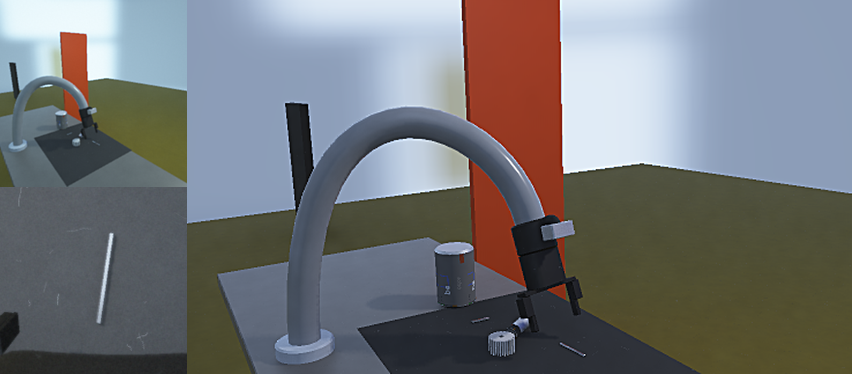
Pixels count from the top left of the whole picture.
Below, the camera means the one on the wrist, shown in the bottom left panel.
Input: Let me know the depth of the surface at <35, 328>.
Output: 17.4 cm.
Input: depth of the surface at <12, 308>
Output: 17.7 cm.
Input: How far into the scene is the surface at <185, 248>, counting from the camera?
Output: 17.5 cm.
Input: From this vantage point, how far off is the surface at <3, 277>?
Output: 17.9 cm.
